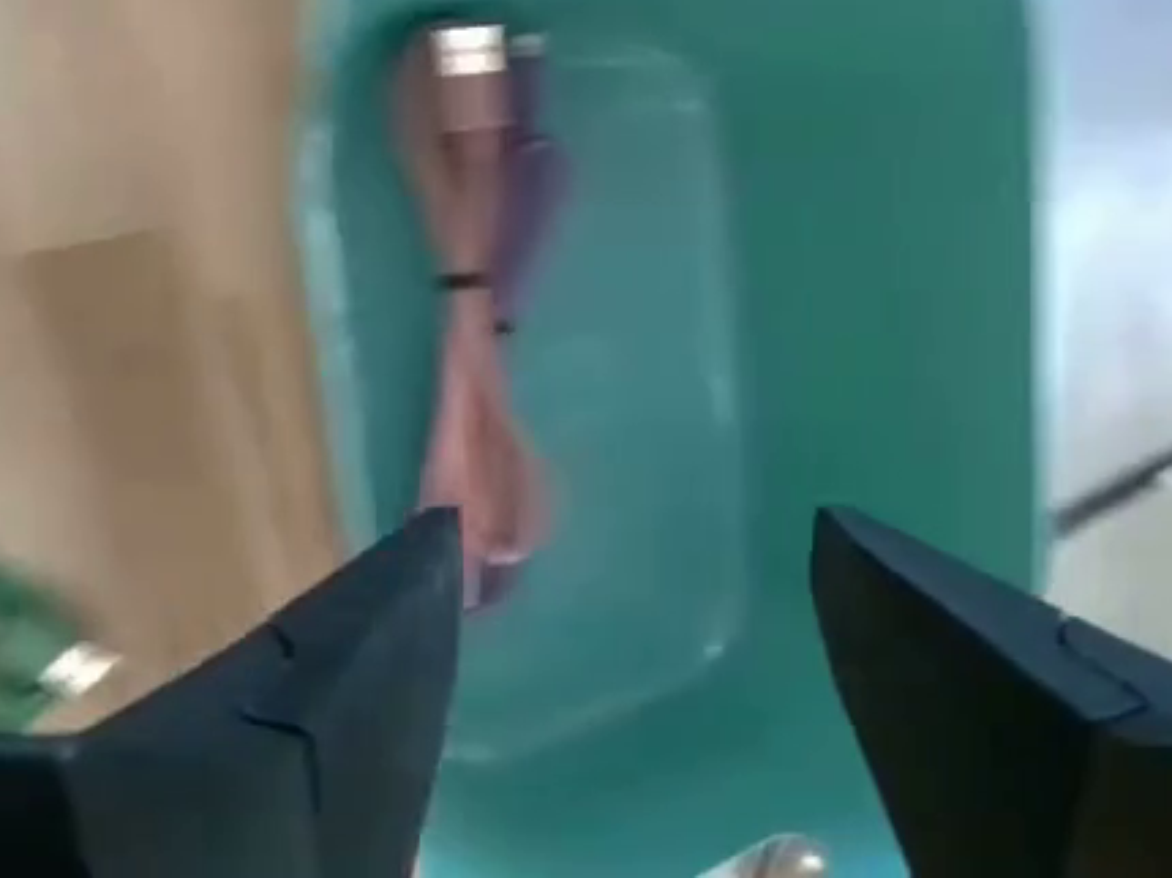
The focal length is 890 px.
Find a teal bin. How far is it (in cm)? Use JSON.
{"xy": [772, 350], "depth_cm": 32.4}
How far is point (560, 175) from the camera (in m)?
0.287
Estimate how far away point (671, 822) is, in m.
0.284
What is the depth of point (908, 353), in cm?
27.9
